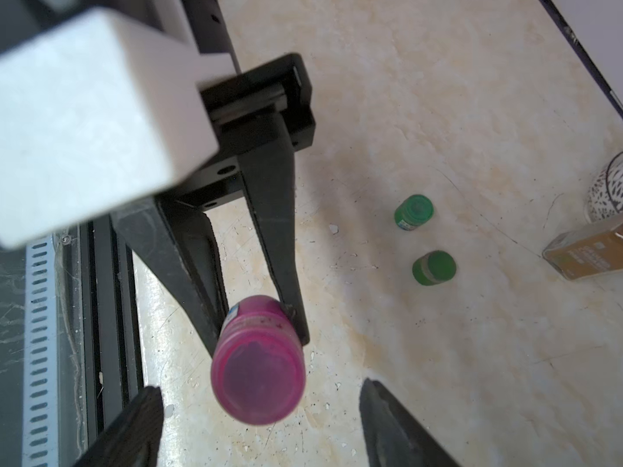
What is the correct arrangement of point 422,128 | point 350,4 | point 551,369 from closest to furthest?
point 551,369
point 422,128
point 350,4

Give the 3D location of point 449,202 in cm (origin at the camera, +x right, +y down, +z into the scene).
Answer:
(17.5, -3.8, 42.3)

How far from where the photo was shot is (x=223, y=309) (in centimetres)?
13.6

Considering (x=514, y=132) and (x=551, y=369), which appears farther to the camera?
(x=514, y=132)

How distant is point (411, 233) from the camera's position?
402mm

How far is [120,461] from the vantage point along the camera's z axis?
2.50 inches

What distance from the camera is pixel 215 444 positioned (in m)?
0.295

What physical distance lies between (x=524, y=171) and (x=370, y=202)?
0.215m

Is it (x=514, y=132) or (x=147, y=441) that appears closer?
(x=147, y=441)

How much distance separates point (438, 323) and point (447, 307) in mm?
22

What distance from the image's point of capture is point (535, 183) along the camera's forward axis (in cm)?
45.0

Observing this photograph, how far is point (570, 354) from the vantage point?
0.384 m

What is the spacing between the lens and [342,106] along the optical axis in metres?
0.449

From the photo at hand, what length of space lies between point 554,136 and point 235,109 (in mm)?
527

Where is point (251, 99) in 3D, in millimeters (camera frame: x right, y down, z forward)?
(-23, -46, 105)

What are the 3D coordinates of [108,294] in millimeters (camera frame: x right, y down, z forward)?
(-251, 71, 322)

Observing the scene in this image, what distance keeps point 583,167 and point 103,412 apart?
67.3cm

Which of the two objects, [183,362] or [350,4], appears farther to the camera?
[350,4]

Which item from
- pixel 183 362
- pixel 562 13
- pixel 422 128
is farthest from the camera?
pixel 562 13

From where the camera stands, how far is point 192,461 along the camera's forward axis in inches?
11.28

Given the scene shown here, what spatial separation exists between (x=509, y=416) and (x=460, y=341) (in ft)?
0.260

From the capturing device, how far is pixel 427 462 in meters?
0.069

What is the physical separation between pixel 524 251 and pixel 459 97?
223 millimetres
